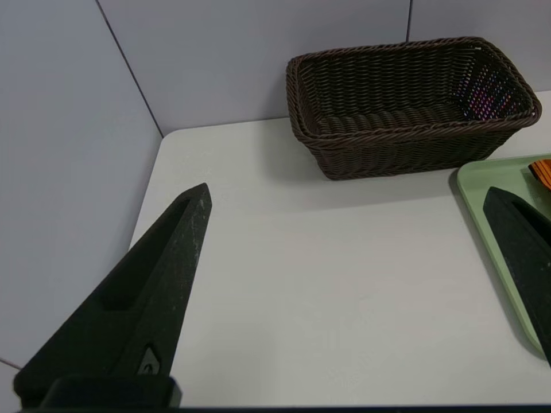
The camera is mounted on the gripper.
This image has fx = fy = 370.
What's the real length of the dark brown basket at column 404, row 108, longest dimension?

My estimate is 29.7 centimeters.

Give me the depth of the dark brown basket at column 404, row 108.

Close to 59.4 centimeters.

